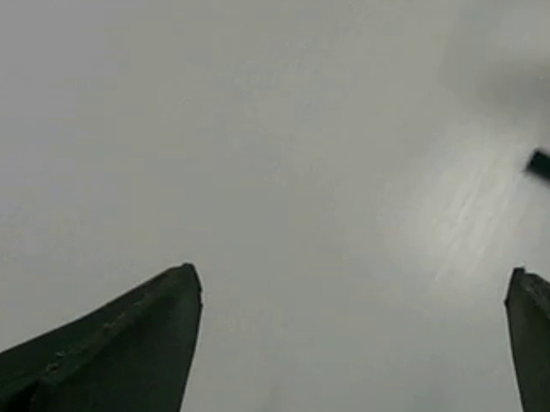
Q: Ranking point (516, 332) and point (273, 142) by distance from the camera, which comes out farther?
(a) point (273, 142)
(b) point (516, 332)
A: a
Q: Ranking point (365, 177) and point (74, 334) by distance from the camera, which comes out farther?
(a) point (365, 177)
(b) point (74, 334)
A: a
Q: Give the depth of point (535, 87) relative to the camera.
(a) 23.0 cm
(b) 59.7 cm
(c) 14.3 cm
(d) 37.0 cm
A: d
Q: What's the depth to point (215, 337)?
(a) 22.1 cm
(b) 38.4 cm
A: b
